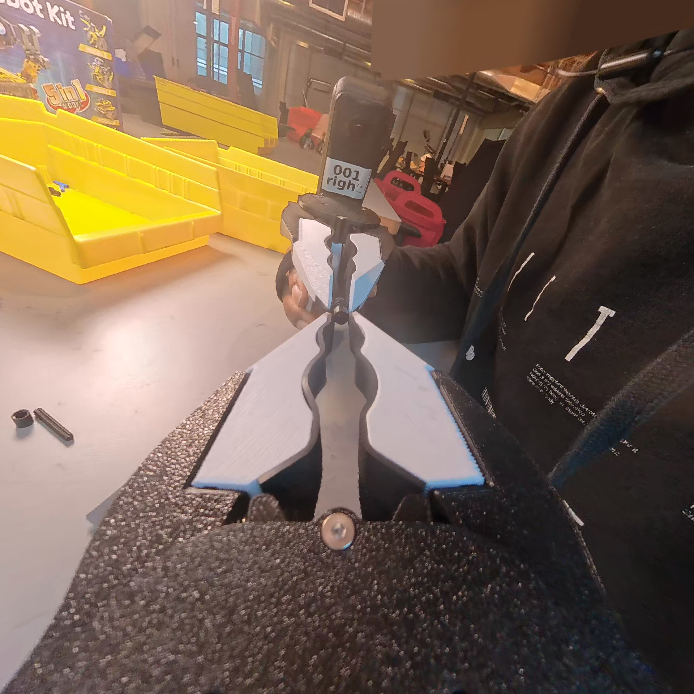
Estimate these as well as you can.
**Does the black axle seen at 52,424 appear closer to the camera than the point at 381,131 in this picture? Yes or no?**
Yes

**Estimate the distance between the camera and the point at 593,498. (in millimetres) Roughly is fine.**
Roughly 173 mm.

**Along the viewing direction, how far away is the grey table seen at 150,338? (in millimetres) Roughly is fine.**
254 mm or so.

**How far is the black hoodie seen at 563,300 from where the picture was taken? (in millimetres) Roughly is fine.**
It's 210 mm away.

